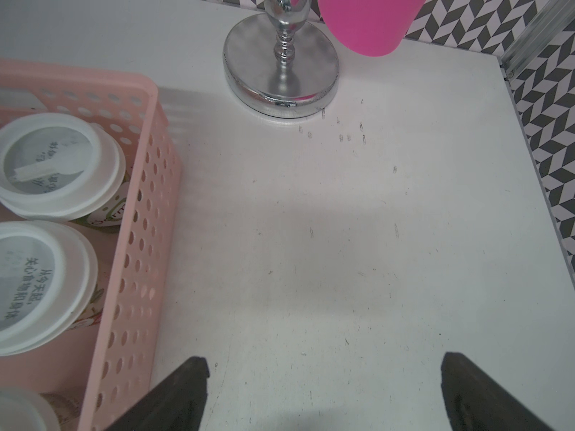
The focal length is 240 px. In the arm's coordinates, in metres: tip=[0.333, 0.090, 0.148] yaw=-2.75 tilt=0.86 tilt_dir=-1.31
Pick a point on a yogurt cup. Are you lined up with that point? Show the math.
Yogurt cup: at (24, 286)
Spot straight below the gripper: (289, 344)
Gap right in the image ≈ -0.167 m
Gap up in the image ≈ 0.032 m
Image right, in the arm's axes = (cos(yaw), sin(yaw)) = (cos(-2.75), sin(-2.75)) = (-0.924, -0.382)
Image up, in the arm's axes = (-sin(yaw), cos(yaw)) = (0.382, -0.924)
Move = gap right * image right + gap up * image up = -0.167 * (-0.924, -0.382) + 0.032 * (0.382, -0.924) = (0.167, 0.034) m
Goal = tip + move = (0.333, 0.090) + (0.167, 0.034) = (0.500, 0.124) m
Distance to move = sqrt(0.167^2 + 0.034^2) = 0.170 m
Lined up (within 0.02 m)? 0.170 >= 0.02, so no
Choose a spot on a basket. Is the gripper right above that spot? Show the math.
Basket: at (113, 99)
Spot straight below the gripper: (289, 344)
Gap right in the image ≈ -0.151 m
Gap up in the image ≈ 0.164 m
Image right, in the arm's axes = (cos(yaw), sin(yaw)) = (cos(-2.75), sin(-2.75)) = (-0.924, -0.382)
Image up, in the arm's axes = (-sin(yaw), cos(yaw)) = (0.382, -0.924)
Move = gap right * image right + gap up * image up = -0.151 * (-0.924, -0.382) + 0.164 * (0.382, -0.924) = (0.202, -0.094) m
Goal = tip + move = (0.333, 0.090) + (0.202, -0.094) = (0.535, -0.004) m
Distance to move = sqrt(0.202^2 + (-0.094)^2) = 0.223 m
Lined up (within 0.02 m)? 0.223 >= 0.02, so no
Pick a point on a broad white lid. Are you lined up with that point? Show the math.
Broad white lid: at (41, 137)
Spot straight below the gripper: (289, 344)
Gap right in the image ≈ -0.184 m
Gap up in the image ≈ 0.125 m
Image right, in the arm's axes = (cos(yaw), sin(yaw)) = (cos(-2.75), sin(-2.75)) = (-0.924, -0.382)
Image up, in the arm's axes = (-sin(yaw), cos(yaw)) = (0.382, -0.924)
Move = gap right * image right + gap up * image up = -0.184 * (-0.924, -0.382) + 0.125 * (0.382, -0.924) = (0.218, -0.045) m
Goal = tip + move = (0.333, 0.090) + (0.218, -0.045) = (0.551, 0.045) m
Distance to move = sqrt(0.218^2 + (-0.045)^2) = 0.223 m
Lined up (within 0.02 m)? 0.223 >= 0.02, so no
